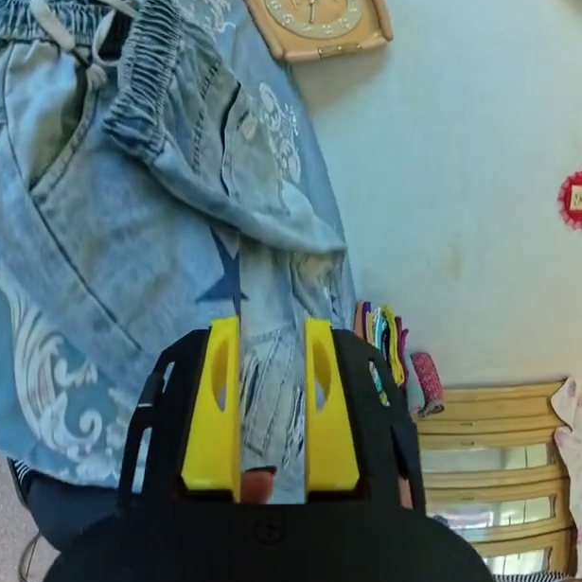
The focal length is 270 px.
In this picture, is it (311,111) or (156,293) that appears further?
(311,111)

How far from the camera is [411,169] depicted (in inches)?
32.37

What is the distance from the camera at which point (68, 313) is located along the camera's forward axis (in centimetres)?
13.1

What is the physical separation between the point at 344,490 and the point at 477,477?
76.99 inches

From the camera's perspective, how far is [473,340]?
125.2 centimetres

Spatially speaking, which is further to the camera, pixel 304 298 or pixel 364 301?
pixel 364 301

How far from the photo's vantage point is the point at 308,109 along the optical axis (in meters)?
0.76

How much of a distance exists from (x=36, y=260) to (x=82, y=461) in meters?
0.14

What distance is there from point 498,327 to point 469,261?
1.581 ft

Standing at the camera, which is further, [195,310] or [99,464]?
[195,310]

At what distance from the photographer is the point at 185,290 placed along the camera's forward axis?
229 millimetres

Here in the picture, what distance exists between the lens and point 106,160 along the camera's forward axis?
15.4 centimetres

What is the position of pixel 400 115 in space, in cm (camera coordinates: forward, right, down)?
(71.0, 34.8, -55.8)

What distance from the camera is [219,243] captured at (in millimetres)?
277

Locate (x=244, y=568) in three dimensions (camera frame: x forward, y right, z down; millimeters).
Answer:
(32, -8, 53)

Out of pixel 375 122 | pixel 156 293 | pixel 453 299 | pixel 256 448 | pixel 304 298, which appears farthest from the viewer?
pixel 453 299

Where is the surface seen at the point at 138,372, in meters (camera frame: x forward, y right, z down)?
(0.173, -0.116, 0.059)

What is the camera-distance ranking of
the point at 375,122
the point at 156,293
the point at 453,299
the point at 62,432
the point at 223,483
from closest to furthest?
1. the point at 223,483
2. the point at 62,432
3. the point at 156,293
4. the point at 375,122
5. the point at 453,299

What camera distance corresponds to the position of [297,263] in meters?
0.52

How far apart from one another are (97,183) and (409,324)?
1405 millimetres

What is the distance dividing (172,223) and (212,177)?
0.09 metres

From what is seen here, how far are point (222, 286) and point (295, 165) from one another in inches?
17.66

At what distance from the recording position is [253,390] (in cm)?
33.7
